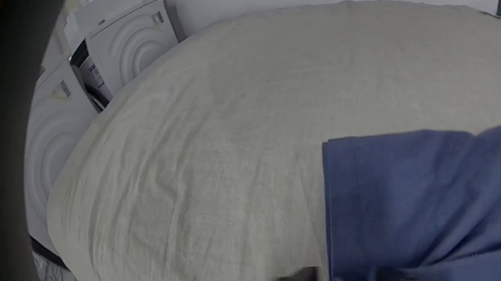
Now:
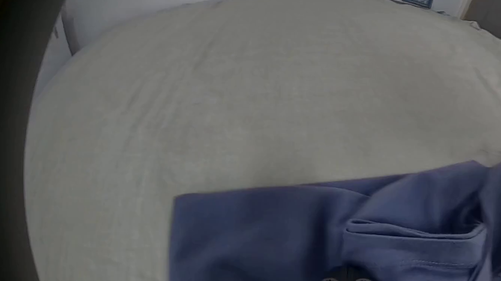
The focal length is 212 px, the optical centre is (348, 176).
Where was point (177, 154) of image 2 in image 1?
[438, 101]
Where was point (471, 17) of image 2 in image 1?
out of view
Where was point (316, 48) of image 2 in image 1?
[479, 55]
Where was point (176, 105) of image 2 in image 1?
[410, 72]
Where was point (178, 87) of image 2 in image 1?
[399, 61]
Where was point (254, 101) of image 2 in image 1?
[469, 82]
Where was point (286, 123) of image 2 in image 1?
[496, 98]
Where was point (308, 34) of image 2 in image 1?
[465, 43]
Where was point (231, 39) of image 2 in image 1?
[411, 37]
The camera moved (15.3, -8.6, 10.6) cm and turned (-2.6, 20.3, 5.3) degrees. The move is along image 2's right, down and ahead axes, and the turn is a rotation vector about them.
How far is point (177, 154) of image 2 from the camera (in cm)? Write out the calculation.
In image 1: (438, 101)
Lens distortion: too large to triangulate
Depth by eye ≈ 13.7 cm
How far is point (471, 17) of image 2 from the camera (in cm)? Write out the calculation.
In image 1: out of view, so can't triangulate
Depth by eye ≈ 79.1 cm
